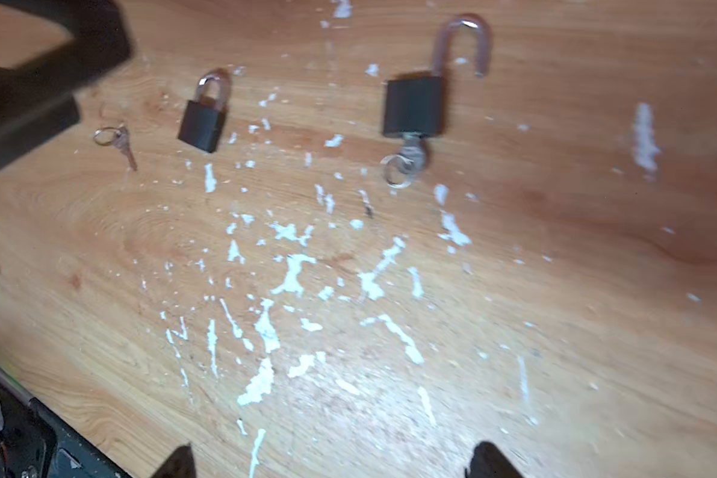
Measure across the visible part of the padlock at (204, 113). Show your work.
True span: about 5.6 cm
Edges: (195, 146), (218, 69)
Apparent span = sqrt((218 - 195)^2 + (146 - 69)^2) = 80 px
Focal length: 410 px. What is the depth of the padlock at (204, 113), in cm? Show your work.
Depth = focal length * true span / apparent span = 410 * 5.6 / 80 = 28.7 cm
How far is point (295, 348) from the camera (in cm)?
25.7
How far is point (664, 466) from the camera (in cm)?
17.2
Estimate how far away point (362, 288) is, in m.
0.238
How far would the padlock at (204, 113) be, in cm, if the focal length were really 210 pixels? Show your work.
Depth = focal length * true span / apparent span = 210 * 5.6 / 80 = 14.7 cm
